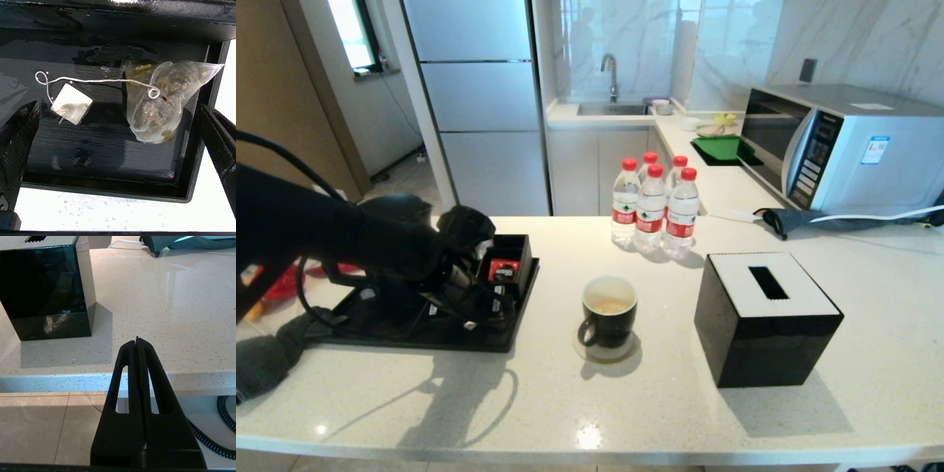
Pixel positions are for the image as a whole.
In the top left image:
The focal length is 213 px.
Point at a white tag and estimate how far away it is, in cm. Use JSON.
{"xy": [71, 103], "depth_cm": 14.4}
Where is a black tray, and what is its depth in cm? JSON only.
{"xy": [120, 193], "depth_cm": 15.4}
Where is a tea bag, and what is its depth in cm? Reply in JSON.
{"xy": [163, 101], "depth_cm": 11.9}
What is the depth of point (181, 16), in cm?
8.0
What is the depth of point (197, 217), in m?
0.178
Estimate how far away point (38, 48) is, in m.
0.135
